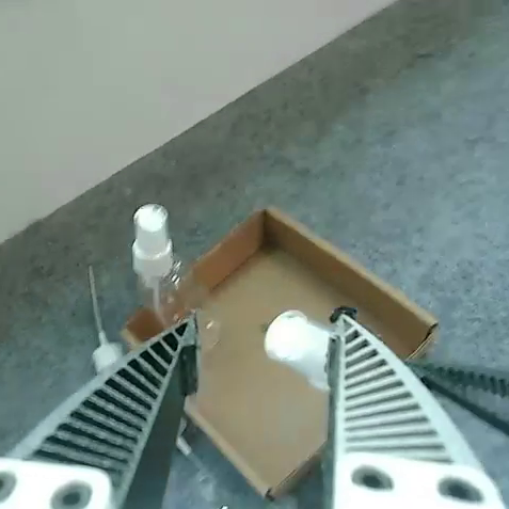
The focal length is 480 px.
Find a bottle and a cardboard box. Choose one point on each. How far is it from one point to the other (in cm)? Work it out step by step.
Bottle: at (171, 290), depth ≈ 30.7 cm
Cardboard box: at (253, 406), depth ≈ 33.9 cm
Gap in the image plane ≈ 10.0 cm
Depth gap = 33.9 - 30.7 = 3.2 cm
Straight-line distance = sqrt(gap in the image plane^2 + depth gap^2) = sqrt(10.0^2 + 3.2^2) = 10.5 cm
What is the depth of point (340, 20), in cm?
53.7
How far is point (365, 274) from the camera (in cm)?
32.8
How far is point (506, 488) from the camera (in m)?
0.28
